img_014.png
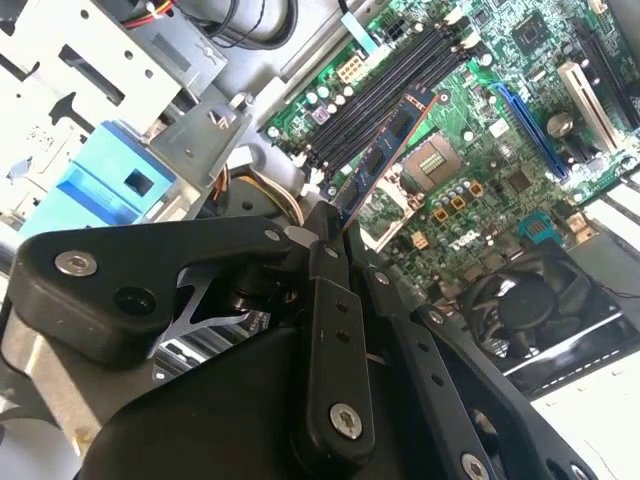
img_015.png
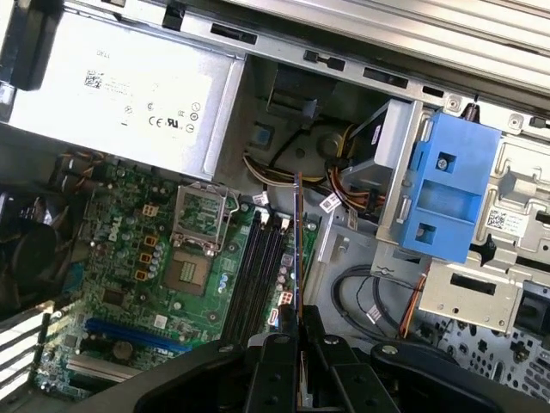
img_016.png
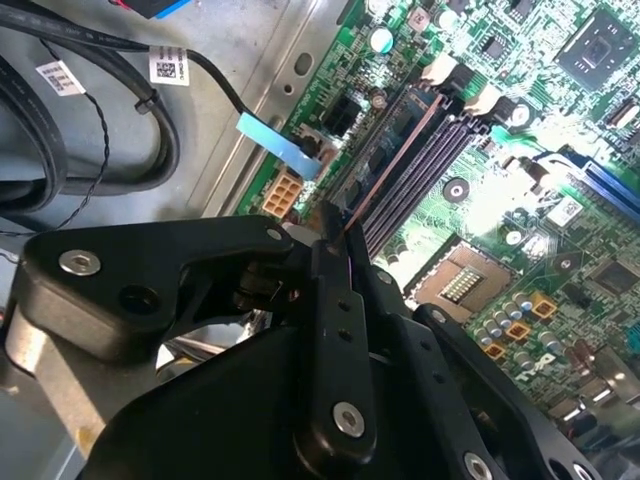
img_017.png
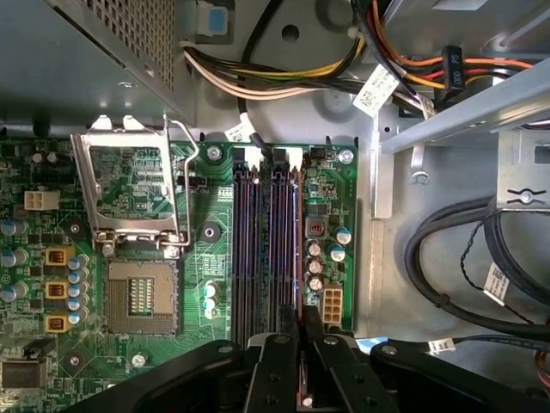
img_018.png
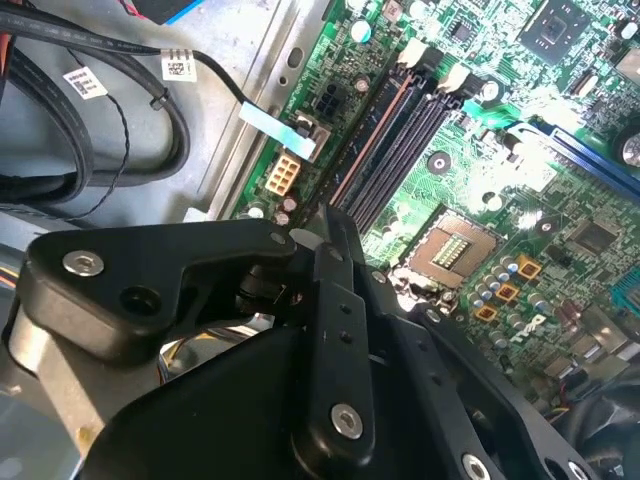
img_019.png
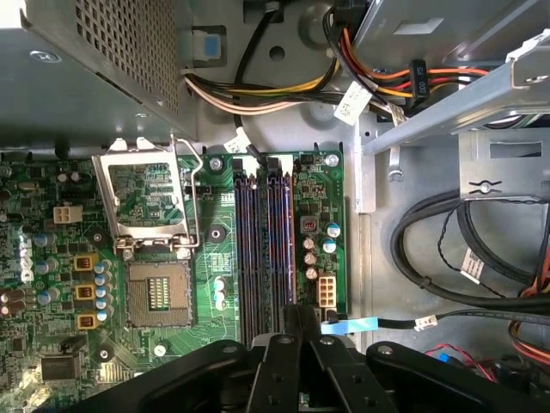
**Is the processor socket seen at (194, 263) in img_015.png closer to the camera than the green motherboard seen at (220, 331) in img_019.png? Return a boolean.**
False

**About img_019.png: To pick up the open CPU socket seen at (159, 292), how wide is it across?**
4.0 cm.

